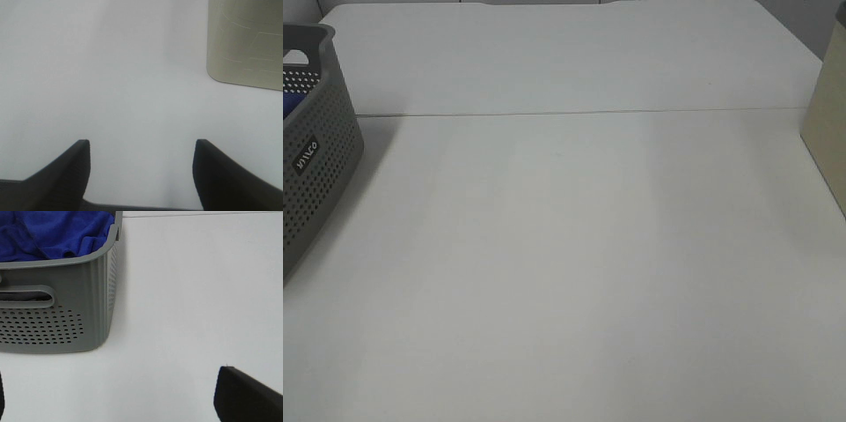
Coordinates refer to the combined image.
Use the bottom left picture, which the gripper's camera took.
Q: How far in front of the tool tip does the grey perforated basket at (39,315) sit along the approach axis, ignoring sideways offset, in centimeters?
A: 21.7 centimeters
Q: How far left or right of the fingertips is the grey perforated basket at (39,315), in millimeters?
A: 85 millimeters to the left
